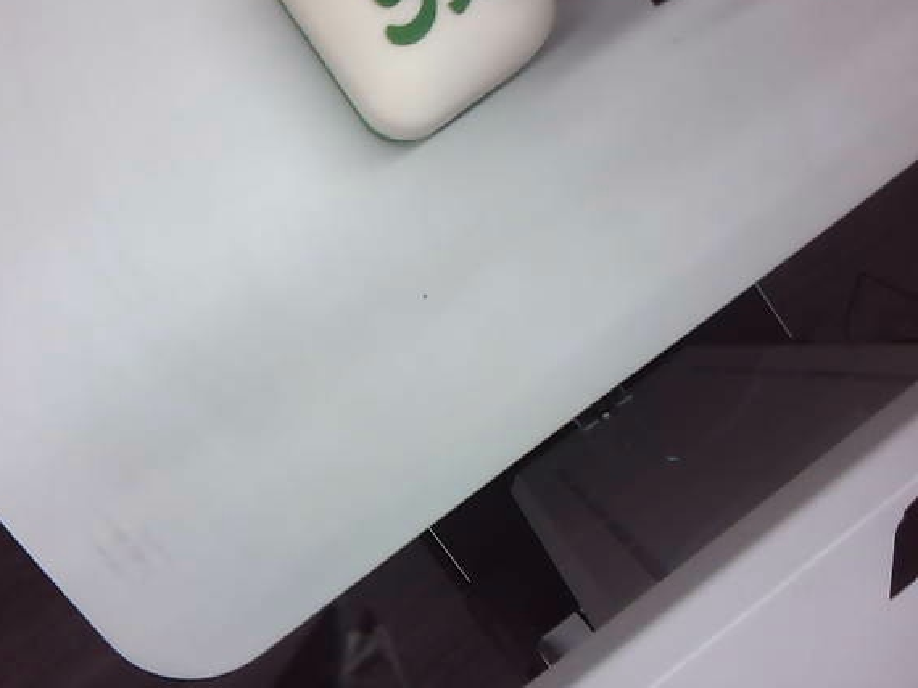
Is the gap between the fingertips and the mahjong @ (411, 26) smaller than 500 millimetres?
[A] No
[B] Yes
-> B
